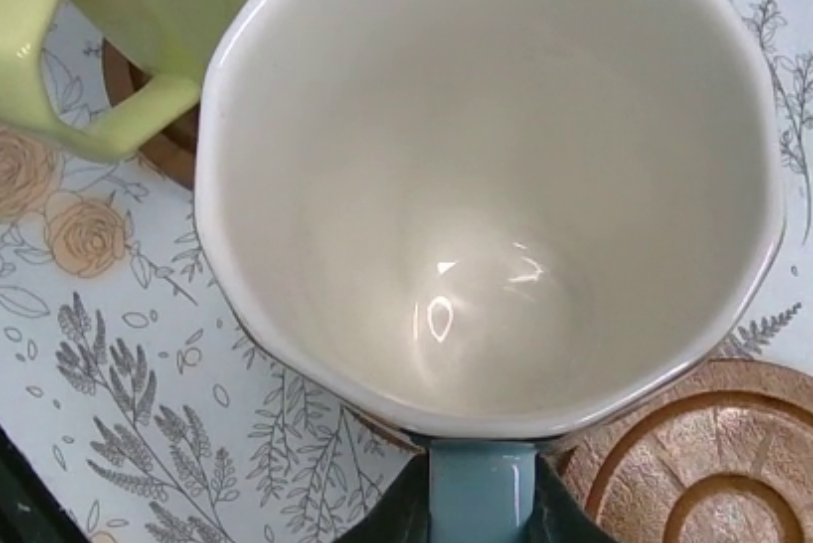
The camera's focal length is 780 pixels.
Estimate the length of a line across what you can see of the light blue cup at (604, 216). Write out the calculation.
Physical size ≈ 7.3 cm
Opposite edges: (307, 374), (774, 126)
Apparent size = √((774 - 307)² + (374 - 126)²) = 529 px
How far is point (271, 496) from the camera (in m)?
0.25
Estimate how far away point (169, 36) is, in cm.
19.5
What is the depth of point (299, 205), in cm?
12.9
